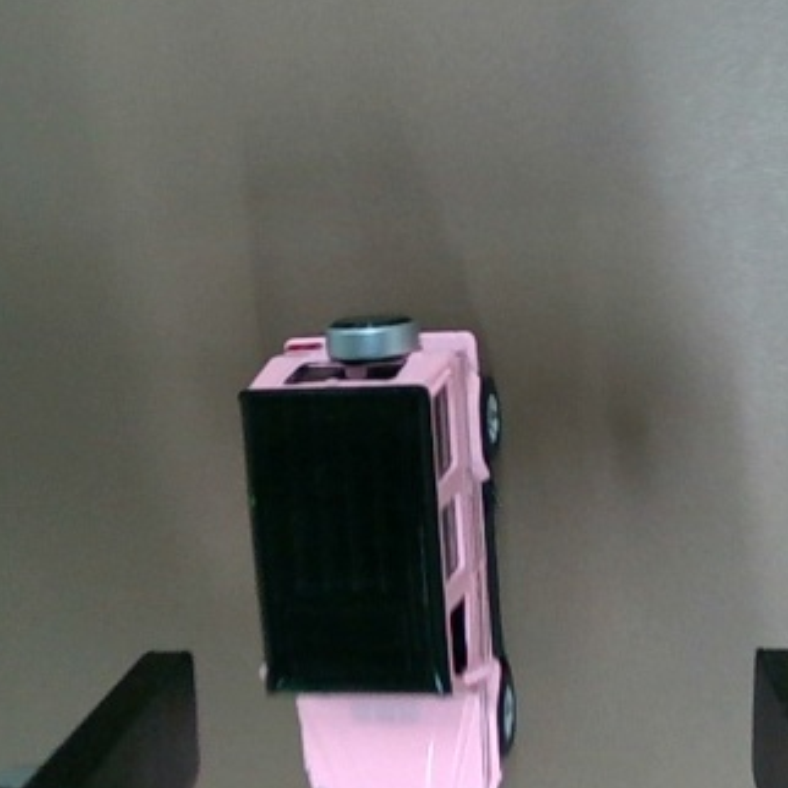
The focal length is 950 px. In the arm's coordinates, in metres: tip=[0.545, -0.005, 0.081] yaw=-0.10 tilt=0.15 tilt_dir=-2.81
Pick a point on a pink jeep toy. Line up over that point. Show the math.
Pink jeep toy: at (373, 422)
Going straight down, the gripper lands at: (543, 489)
Error right in the image ≈ -0.028 m
Error up in the image ≈ 0.035 m
Image right, in the arm's axes = (cos(yaw), sin(yaw)) = (cos(-0.10), sin(-0.10)) = (0.995, -0.100)
Image up, in the arm's axes = (-sin(yaw), cos(yaw)) = (0.100, 0.995)
Move = error right · image right + error up · image up = -0.028 · (0.995, -0.100) + 0.035 · (0.100, 0.995) = (-0.024, 0.038) m
Target = tip + move = (0.545, -0.005) + (-0.024, 0.038) = (0.521, 0.033) m
Distance to move = √((-0.024)² + 0.038²) = 0.045 m
Lined up already (within 0.02 m)? 0.045 ≥ 0.02, so no
